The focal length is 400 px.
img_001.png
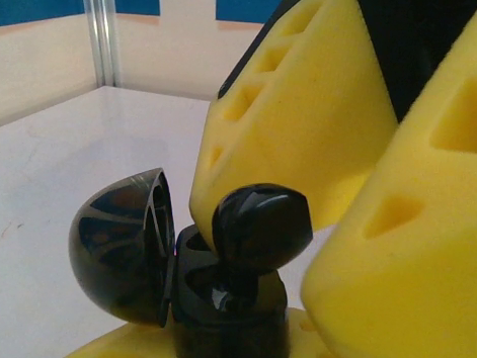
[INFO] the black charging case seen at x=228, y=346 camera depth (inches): 2
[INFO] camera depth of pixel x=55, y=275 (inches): 12
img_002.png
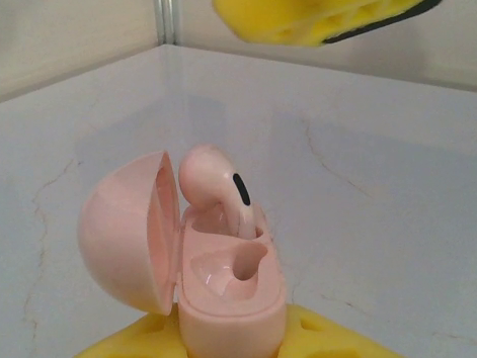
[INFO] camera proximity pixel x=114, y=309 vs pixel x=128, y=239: pixel x=128, y=239
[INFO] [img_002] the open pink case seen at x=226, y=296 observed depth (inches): 3
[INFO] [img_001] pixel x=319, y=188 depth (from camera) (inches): 4
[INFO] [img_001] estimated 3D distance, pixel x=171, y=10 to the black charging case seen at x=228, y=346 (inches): 29
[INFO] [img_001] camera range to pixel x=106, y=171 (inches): 18
